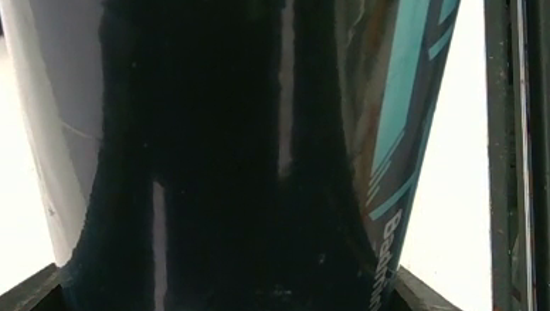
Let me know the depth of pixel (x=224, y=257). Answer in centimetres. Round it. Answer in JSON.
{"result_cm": 9}

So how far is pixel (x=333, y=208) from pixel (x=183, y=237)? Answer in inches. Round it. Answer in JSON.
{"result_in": 1}

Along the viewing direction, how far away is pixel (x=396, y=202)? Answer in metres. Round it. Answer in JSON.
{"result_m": 0.11}

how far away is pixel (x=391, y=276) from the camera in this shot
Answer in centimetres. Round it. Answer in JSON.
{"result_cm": 12}

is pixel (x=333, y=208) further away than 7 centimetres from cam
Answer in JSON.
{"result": true}

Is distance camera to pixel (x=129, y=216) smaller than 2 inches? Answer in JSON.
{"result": false}

